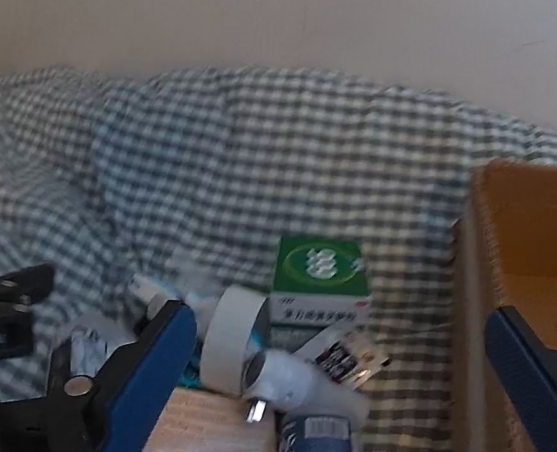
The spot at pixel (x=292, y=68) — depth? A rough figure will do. The estimated depth of the spot at pixel (x=292, y=68) from the camera is 46 cm.
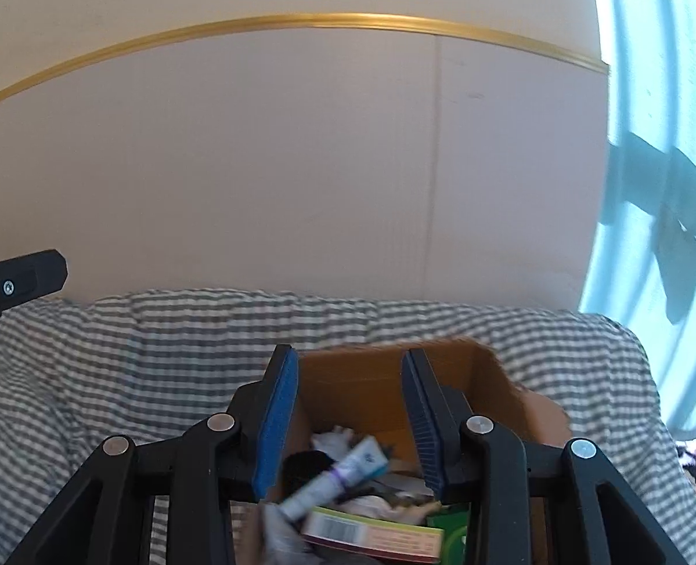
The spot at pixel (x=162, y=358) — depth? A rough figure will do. The estimated depth of the spot at pixel (x=162, y=358) from the camera is 49 cm.
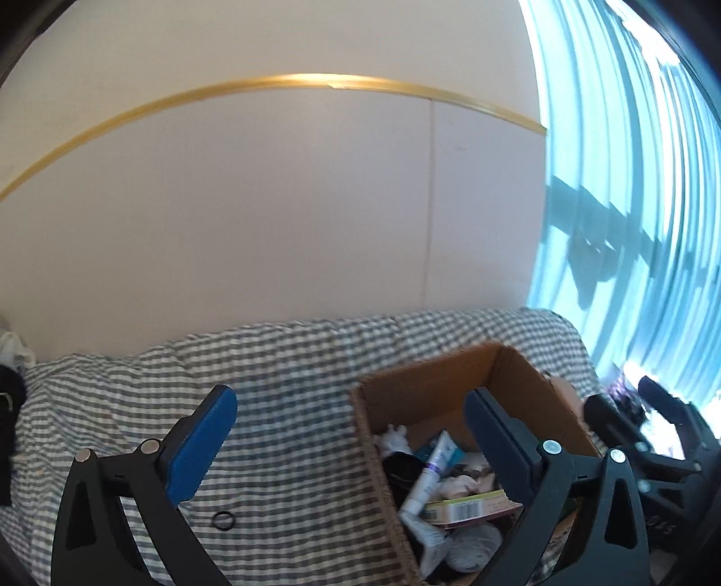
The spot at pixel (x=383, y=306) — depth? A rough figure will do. The estimated depth of the spot at pixel (x=383, y=306) from the camera is 54 cm.
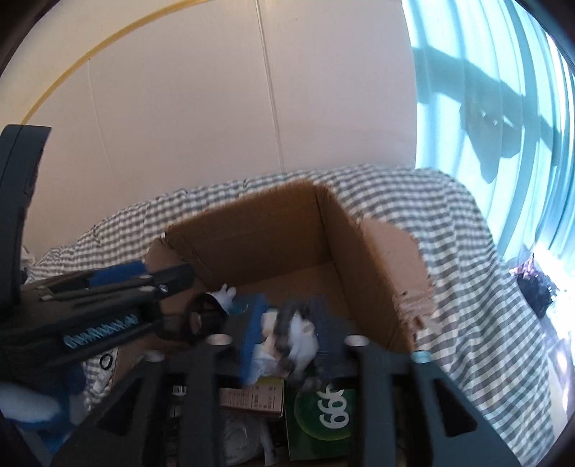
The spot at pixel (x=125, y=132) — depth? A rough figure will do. The estimated depth of the spot at pixel (x=125, y=132) from the camera is 34 cm.
